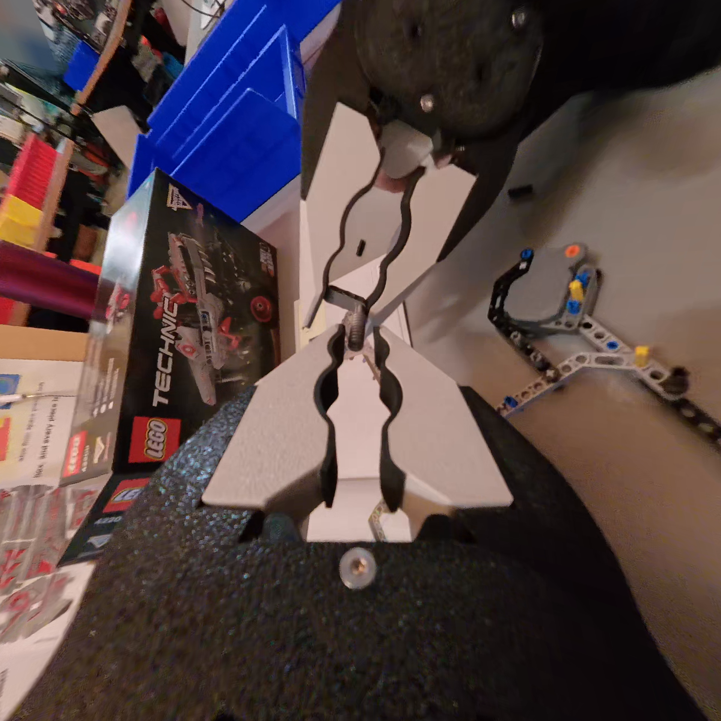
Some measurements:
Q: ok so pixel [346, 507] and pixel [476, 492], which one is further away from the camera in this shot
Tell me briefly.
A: Pixel [346, 507].
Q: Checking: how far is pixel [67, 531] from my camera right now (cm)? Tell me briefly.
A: 24.5 centimeters, roughly.
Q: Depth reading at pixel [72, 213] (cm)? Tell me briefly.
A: 155.8 centimeters.
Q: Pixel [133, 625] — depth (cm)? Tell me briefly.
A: Its depth is about 4.4 centimeters.
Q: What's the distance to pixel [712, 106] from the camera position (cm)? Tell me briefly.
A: 17.6 centimeters from the camera.
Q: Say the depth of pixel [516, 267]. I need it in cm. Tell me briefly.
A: It's 18.8 centimeters away.
